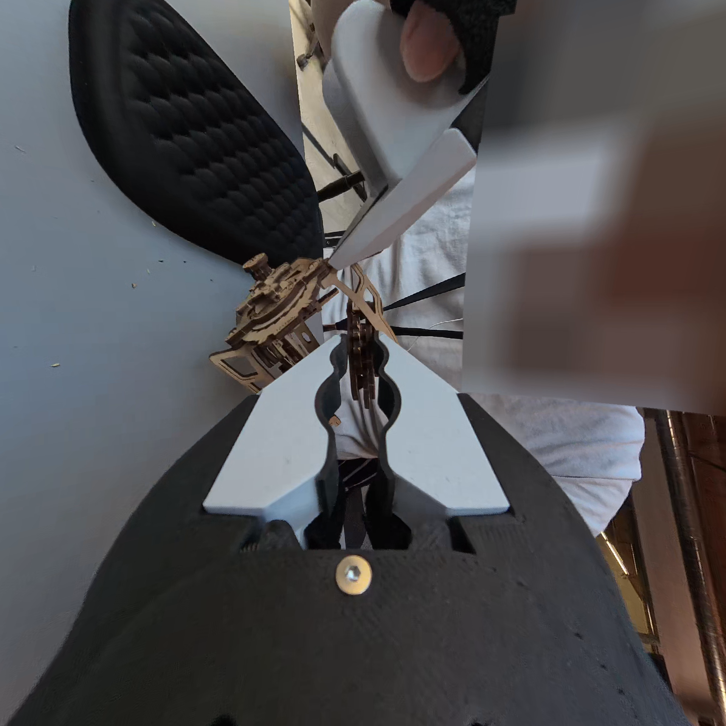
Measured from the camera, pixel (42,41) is 124mm away.
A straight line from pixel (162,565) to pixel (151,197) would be 163mm long.
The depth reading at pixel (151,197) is 147mm.
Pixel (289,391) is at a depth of 97mm.
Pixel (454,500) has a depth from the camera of 65mm.
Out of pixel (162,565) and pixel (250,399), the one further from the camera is pixel (250,399).
